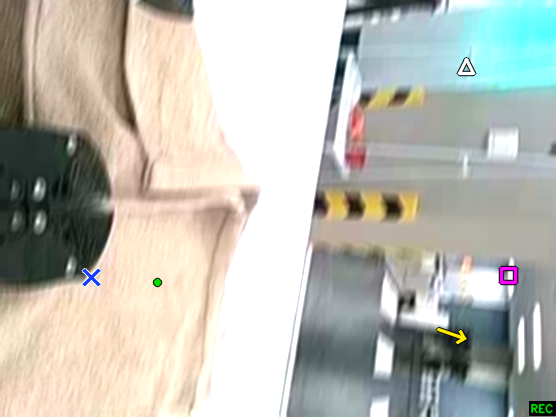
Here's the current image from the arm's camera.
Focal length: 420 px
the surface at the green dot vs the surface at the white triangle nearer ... the surface at the green dot
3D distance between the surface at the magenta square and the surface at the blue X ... 14.8 m
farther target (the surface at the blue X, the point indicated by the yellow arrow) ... the point indicated by the yellow arrow
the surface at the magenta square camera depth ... 13.1 m
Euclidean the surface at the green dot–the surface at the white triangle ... 2.4 m
